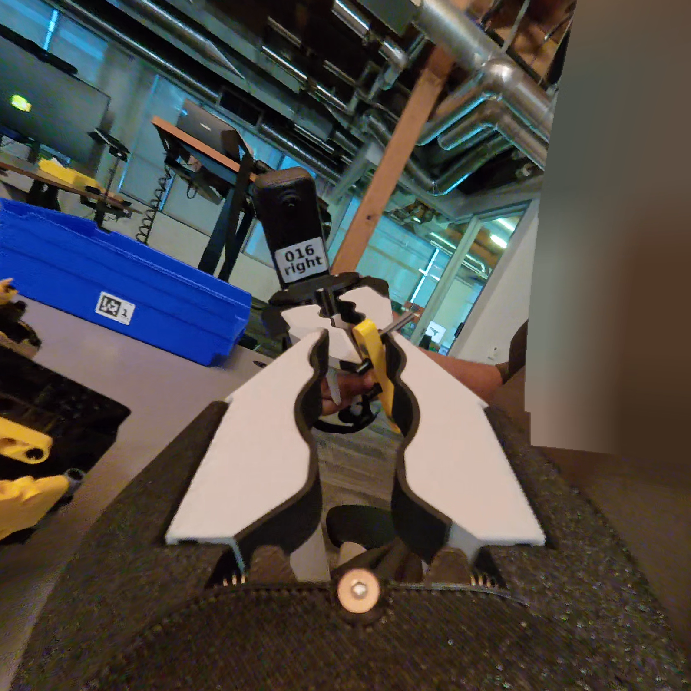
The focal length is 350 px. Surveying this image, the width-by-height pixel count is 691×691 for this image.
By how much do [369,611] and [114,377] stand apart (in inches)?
15.99

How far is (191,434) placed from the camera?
3.38 inches

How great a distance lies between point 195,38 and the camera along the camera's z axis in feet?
14.619

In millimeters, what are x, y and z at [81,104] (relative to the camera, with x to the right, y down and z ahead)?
(-3358, -3042, 4949)

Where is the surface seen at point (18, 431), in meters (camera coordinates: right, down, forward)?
(-0.112, 0.031, 0.125)

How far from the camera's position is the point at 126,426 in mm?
304

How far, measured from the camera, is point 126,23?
5.232m

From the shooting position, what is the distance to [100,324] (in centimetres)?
48.5

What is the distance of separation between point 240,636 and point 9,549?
0.668ft

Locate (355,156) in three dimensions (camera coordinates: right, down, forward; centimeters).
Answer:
(16.5, -245.4, 482.1)

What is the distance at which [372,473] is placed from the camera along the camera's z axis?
7.181 ft

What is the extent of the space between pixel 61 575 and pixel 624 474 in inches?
12.04

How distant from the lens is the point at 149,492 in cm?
7.1

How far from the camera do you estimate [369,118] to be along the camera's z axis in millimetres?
3701

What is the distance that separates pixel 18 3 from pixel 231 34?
373.4 centimetres

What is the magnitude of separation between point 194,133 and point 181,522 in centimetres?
187.9

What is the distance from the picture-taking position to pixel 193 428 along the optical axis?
0.288 ft

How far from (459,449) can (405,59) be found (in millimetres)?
3308
